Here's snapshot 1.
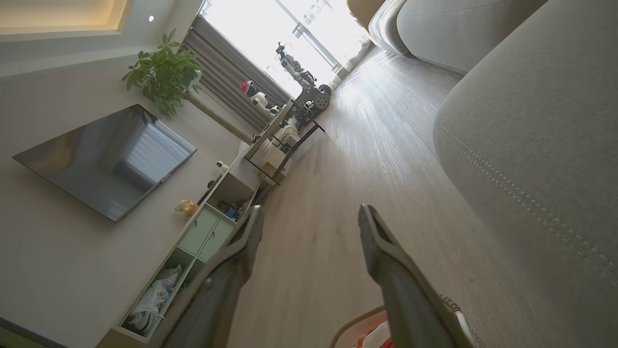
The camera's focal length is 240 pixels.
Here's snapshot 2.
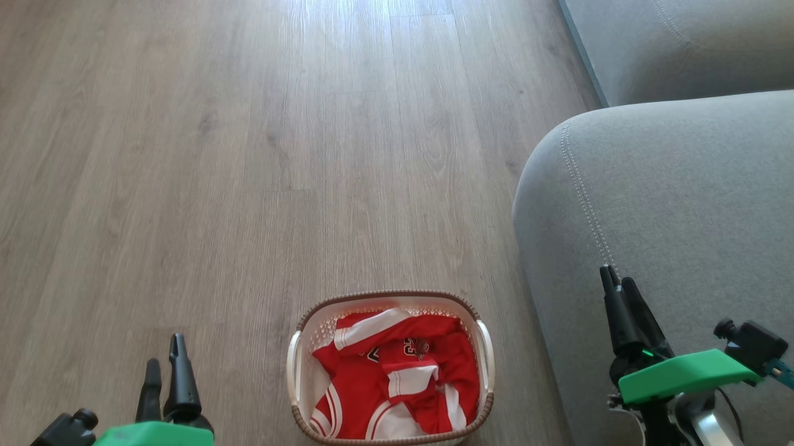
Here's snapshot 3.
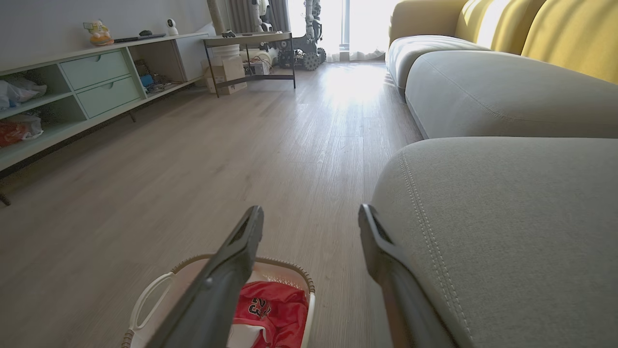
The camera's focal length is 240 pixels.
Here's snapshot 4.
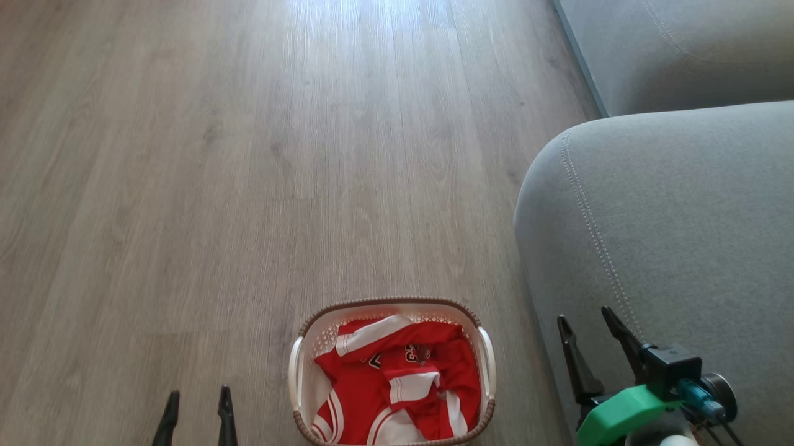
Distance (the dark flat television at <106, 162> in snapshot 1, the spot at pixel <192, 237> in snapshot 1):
0.98 meters
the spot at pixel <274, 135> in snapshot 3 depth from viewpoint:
1.40 meters
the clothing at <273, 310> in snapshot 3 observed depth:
0.44 meters
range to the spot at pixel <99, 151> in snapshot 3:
1.40 meters
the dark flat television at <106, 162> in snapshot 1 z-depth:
1.88 meters
